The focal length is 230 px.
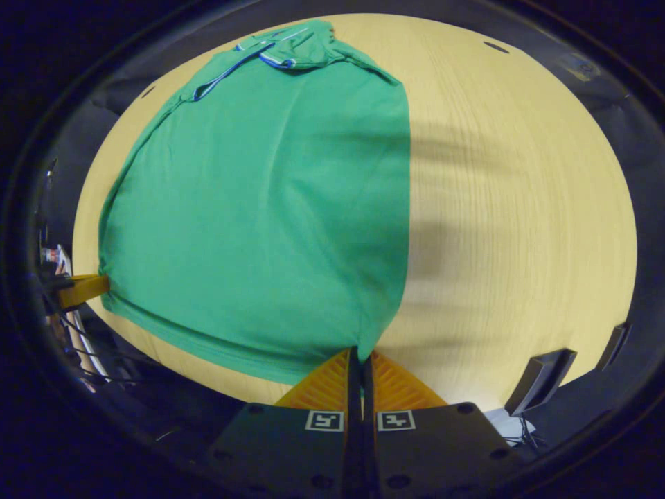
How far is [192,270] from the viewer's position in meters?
0.17

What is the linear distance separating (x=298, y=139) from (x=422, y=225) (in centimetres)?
11.4

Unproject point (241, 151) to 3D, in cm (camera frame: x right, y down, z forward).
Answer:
(-7.8, -9.1, 15.8)

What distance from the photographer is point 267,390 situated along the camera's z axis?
151 millimetres

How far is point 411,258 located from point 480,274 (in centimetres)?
4.9

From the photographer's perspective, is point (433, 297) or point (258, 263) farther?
point (258, 263)

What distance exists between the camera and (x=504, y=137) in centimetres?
11.8

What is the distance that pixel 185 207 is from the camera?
0.551ft

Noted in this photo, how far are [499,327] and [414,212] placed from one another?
4.37 inches

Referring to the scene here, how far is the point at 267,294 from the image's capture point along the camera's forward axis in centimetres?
15.0

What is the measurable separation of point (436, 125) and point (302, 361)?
0.731 feet

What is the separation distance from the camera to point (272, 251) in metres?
0.15

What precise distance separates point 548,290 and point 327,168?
19.5 cm

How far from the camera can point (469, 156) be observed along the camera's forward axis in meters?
0.12

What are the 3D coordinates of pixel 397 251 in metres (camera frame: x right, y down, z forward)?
(0.040, 0.001, 0.132)

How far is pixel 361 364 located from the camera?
0.391ft

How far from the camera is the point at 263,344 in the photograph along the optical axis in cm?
15.1

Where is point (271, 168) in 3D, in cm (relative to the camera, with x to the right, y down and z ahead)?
(-4.7, -6.7, 15.1)

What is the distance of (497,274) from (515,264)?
1.8 centimetres

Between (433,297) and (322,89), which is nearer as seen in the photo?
(433,297)
